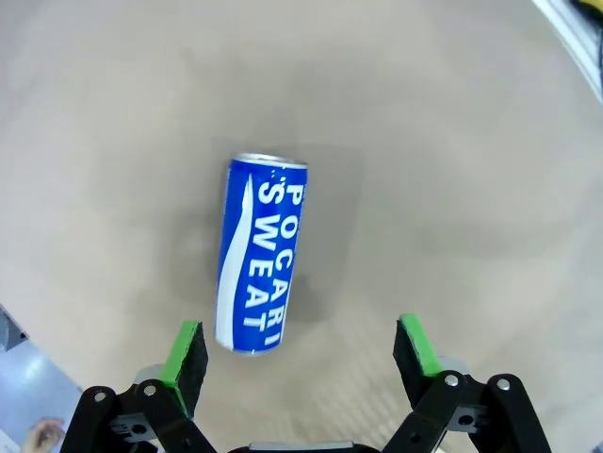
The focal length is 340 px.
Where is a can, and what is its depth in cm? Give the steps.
Position in the image: (256, 256)
Endpoints: (219, 249), (294, 259)
Size in pixels = √((294 − 219)² + (259 − 249)²) = 76 px
True size ≈ 4.8 cm
Depth = focal length × true size ÷ size in pixels = 340 × 4.8 ÷ 76 = 21.5 cm
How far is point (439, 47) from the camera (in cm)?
21.1
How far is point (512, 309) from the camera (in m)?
0.265
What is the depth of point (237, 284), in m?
0.212
